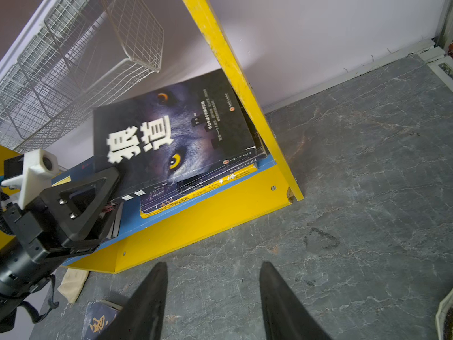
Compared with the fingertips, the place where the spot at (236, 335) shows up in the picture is lower.
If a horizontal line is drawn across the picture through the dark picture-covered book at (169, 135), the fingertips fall below it.
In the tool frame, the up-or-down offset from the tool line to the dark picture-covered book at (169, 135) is 0.3cm up.
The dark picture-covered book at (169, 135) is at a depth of 26.1cm.
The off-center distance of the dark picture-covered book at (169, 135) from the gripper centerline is 5.6cm to the left.
